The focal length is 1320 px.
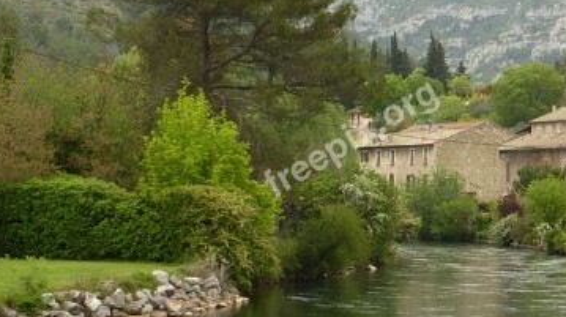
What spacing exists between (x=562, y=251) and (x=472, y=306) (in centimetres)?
3684

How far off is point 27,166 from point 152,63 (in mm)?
8699

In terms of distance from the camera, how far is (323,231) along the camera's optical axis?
180 feet

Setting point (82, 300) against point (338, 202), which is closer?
point (82, 300)

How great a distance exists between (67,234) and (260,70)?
15.9m

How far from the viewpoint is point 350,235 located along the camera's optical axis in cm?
5564

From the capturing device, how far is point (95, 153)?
4981cm

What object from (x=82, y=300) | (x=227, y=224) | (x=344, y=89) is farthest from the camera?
(x=344, y=89)

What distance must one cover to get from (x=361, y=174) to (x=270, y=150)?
11.3 metres

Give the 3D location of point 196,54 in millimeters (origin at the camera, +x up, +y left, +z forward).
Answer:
(4113, 3409, 52887)

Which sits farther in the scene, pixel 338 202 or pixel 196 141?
pixel 338 202

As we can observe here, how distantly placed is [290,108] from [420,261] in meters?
16.8

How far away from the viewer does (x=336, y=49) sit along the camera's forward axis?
176ft

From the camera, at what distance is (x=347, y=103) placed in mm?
53895

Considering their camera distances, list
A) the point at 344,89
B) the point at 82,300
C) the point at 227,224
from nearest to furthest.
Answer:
the point at 82,300 → the point at 227,224 → the point at 344,89

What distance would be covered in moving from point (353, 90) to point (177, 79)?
7052 millimetres

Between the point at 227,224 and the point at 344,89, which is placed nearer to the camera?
the point at 227,224

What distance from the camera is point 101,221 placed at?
148ft

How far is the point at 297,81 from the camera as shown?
175 ft

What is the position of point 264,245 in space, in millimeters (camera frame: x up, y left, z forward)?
(-3036, 656, 46372)

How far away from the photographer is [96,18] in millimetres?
54785

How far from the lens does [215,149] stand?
47112mm

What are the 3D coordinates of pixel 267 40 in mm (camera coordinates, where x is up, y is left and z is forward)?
(4700, 612, 52918)
